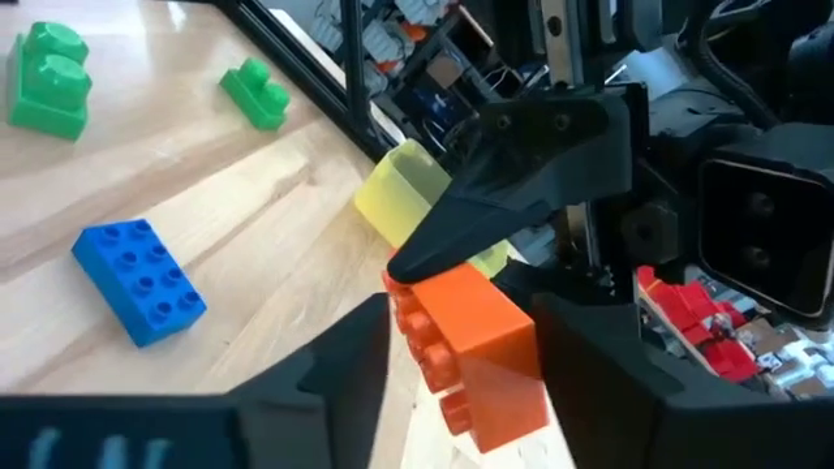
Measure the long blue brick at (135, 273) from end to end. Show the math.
Actual size: about 6.5 cm
Edges: (101, 225), (176, 332)
Size in pixels = sqrt((176 - 101)^2 + (332 - 225)^2) = 131 px
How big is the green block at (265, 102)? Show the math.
Actual size: about 6.4 cm
Edges: (238, 69), (282, 122)
Size in pixels = sqrt((282 - 238)^2 + (122 - 69)^2) = 69 px
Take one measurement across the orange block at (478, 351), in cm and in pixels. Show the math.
Actual size: about 4.6 cm
Edges: (441, 275), (521, 436)
Size in pixels = sqrt((521 - 441)^2 + (436 - 275)^2) = 180 px
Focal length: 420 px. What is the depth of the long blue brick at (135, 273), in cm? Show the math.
Distance = focal length * actual size / size in pixels = 420 * 6.5 / 131 = 20.8 cm
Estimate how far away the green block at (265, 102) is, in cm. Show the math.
Distance = focal length * actual size / size in pixels = 420 * 6.4 / 69 = 39.0 cm
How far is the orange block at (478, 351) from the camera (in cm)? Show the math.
Distance = focal length * actual size / size in pixels = 420 * 4.6 / 180 = 10.7 cm
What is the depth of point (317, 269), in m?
0.344
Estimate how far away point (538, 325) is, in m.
0.100
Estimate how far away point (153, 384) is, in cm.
20.1
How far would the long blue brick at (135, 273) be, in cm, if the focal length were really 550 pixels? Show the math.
Distance = focal length * actual size / size in pixels = 550 * 6.5 / 131 = 27.3 cm
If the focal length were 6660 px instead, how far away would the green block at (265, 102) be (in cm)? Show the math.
Distance = focal length * actual size / size in pixels = 6660 * 6.4 / 69 = 617.7 cm
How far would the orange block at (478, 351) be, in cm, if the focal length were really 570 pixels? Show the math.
Distance = focal length * actual size / size in pixels = 570 * 4.6 / 180 = 14.6 cm
